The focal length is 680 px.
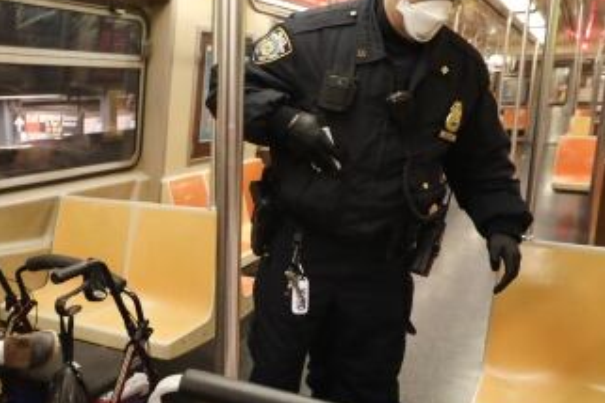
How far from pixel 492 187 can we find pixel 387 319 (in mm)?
619

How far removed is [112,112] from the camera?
4.88 meters

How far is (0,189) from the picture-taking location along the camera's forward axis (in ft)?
12.7

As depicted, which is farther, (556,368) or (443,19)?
(556,368)

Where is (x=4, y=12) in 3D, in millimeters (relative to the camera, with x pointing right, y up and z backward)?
(-1748, 1120, -3791)

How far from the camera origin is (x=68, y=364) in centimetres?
208

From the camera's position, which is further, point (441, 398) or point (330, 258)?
point (441, 398)

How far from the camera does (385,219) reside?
7.43ft

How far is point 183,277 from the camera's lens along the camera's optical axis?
3516 mm

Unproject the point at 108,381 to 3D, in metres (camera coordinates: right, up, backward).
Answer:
(-0.73, -0.68, -2.43)

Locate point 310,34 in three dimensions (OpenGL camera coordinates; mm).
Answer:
(5, 545, -2339)

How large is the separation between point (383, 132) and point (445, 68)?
31 cm

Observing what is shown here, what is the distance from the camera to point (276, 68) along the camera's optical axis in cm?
232

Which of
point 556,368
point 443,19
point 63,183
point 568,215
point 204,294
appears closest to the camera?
point 443,19

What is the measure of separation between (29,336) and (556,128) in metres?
23.3

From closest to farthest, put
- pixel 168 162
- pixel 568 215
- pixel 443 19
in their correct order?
pixel 443 19 < pixel 168 162 < pixel 568 215

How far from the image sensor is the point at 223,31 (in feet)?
3.88

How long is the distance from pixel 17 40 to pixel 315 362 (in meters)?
2.74

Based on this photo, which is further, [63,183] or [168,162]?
[168,162]

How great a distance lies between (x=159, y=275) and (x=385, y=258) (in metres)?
1.63

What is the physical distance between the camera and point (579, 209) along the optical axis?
10.0 m

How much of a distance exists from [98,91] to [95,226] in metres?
1.32

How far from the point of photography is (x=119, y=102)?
4.94 metres
